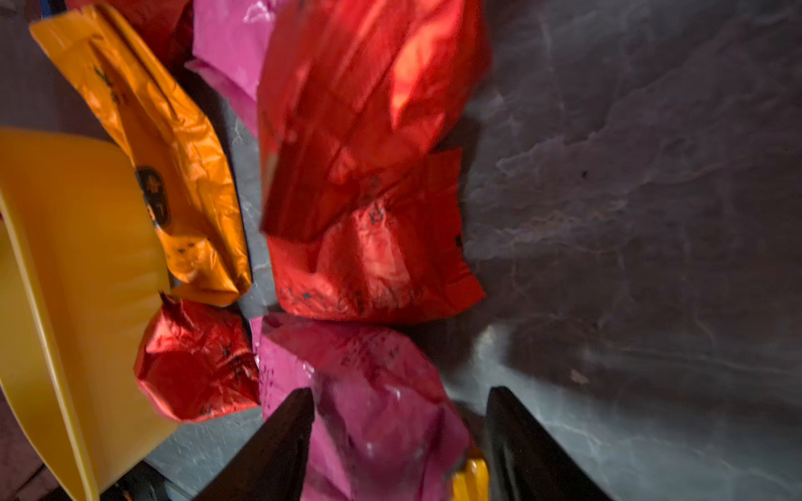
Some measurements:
For the tool tip to get to the shallow mustard-yellow plastic storage box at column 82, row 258, move it 17 centimeters left, 2 centimeters up and 7 centimeters forward.
Ignoring sideways offset, the orange-yellow packet at column 90, row 42 is ahead of the fingertips along the gripper's axis by 7 centimeters.
Relative to where the jaws point in the wrist view, the orange-yellow packet at column 90, row 42 is 11 centimeters up.
